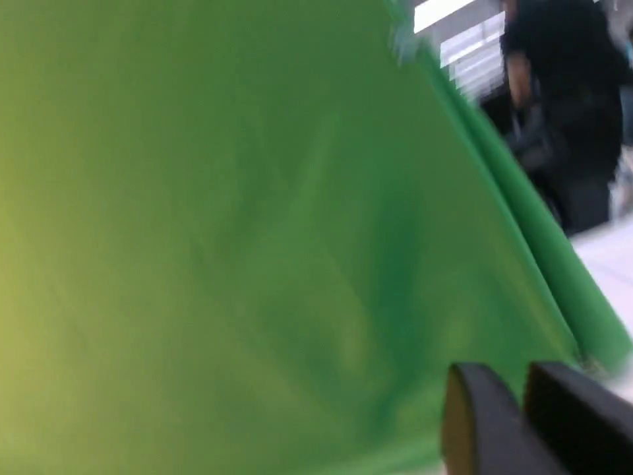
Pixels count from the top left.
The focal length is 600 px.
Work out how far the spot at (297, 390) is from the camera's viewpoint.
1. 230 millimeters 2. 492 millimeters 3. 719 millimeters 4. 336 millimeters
3. 719 millimeters

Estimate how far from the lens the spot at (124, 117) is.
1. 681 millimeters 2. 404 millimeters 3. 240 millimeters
1. 681 millimeters

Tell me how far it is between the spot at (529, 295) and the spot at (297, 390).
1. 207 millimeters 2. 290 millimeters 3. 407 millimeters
2. 290 millimeters

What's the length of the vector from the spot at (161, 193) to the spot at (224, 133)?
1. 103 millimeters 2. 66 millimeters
1. 103 millimeters

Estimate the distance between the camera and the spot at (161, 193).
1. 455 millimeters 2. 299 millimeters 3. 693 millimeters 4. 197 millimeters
3. 693 millimeters

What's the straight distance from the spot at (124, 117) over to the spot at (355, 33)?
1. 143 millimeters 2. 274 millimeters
2. 274 millimeters

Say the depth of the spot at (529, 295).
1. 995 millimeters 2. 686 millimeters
2. 686 millimeters

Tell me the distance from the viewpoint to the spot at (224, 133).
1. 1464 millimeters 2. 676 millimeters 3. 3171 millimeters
2. 676 millimeters

